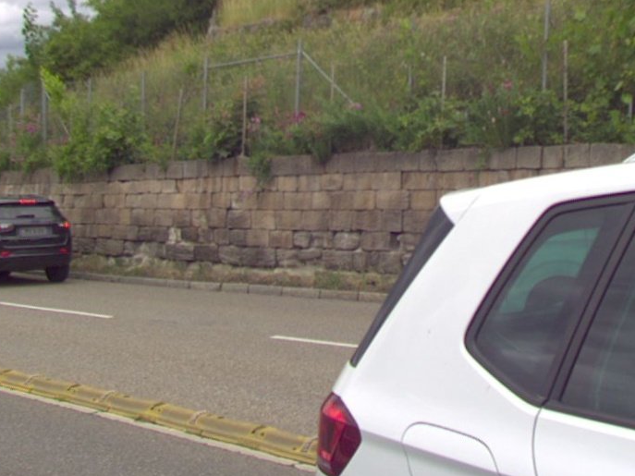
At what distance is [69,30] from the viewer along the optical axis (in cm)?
3460

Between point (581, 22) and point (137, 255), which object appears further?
point (137, 255)

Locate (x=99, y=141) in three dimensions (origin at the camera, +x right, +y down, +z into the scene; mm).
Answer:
(-4333, -1885, 18538)

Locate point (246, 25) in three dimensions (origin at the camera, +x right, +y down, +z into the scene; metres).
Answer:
(-2.00, -5.83, 25.80)

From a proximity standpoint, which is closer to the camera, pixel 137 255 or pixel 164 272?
pixel 164 272

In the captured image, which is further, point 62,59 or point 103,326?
point 62,59

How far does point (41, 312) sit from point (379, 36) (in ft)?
26.0

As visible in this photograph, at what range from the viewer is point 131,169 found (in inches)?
709

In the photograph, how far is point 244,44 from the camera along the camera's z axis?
22.5 m

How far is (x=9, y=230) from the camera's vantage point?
635 inches

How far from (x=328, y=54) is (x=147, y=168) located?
4178 millimetres

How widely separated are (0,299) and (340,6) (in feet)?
35.2

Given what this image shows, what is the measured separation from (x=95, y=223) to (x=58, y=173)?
197 cm

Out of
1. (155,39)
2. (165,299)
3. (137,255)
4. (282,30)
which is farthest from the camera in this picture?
(155,39)

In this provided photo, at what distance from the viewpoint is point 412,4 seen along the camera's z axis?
19904mm

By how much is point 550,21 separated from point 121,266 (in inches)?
379

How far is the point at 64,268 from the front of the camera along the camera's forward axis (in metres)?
16.5

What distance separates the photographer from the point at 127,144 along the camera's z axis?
60.4ft

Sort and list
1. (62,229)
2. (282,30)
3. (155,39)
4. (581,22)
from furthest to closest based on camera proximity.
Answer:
(155,39) > (282,30) > (62,229) > (581,22)

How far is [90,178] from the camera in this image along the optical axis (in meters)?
19.0

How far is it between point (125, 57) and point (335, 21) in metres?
13.6

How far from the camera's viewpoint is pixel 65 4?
37.3 metres

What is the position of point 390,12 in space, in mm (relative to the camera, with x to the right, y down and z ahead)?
(1638, -4861, 20117)
